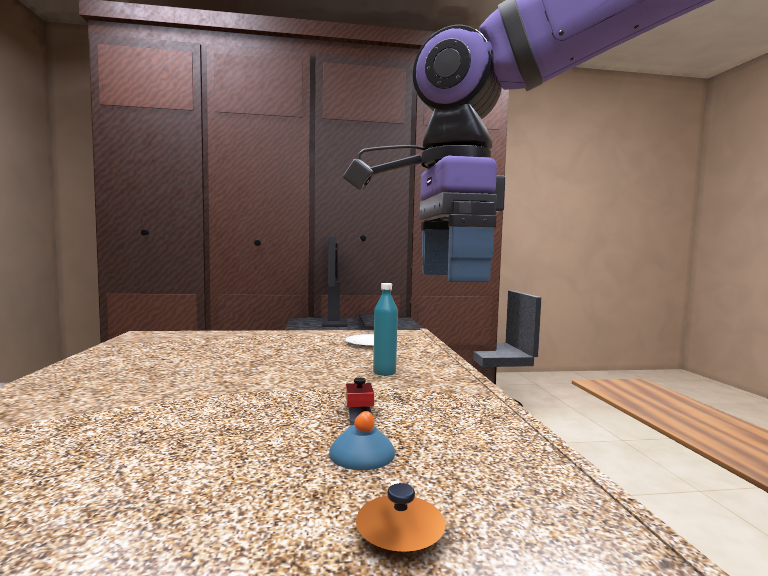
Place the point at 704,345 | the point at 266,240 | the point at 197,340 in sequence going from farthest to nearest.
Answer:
the point at 704,345, the point at 266,240, the point at 197,340

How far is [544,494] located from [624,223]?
4.653m

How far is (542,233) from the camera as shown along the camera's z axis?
4458 mm

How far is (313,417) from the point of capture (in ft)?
3.093

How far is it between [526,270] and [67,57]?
4.670 meters

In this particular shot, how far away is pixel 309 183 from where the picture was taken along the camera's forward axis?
3078mm

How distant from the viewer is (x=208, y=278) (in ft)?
9.996

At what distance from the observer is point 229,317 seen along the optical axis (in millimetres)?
3055

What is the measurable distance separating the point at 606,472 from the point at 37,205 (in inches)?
185.18

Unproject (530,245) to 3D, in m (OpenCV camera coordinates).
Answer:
(1.522, -0.442, 4.453)

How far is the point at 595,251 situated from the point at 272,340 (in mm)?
3972

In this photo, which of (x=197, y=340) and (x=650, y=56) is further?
(x=650, y=56)

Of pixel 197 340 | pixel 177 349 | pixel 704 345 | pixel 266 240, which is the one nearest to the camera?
pixel 177 349

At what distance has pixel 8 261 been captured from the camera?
3.276 metres

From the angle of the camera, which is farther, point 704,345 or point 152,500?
point 704,345

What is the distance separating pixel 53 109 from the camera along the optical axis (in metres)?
3.744

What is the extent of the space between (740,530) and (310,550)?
8.036ft

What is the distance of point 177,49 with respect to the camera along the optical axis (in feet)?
9.358

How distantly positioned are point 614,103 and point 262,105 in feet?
11.816

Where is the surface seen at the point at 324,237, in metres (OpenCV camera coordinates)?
(-0.430, -0.365, 3.099)

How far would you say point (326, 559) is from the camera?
1.692ft

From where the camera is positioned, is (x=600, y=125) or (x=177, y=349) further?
(x=600, y=125)

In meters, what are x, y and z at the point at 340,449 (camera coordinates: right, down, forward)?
(-0.076, 0.282, 0.749)
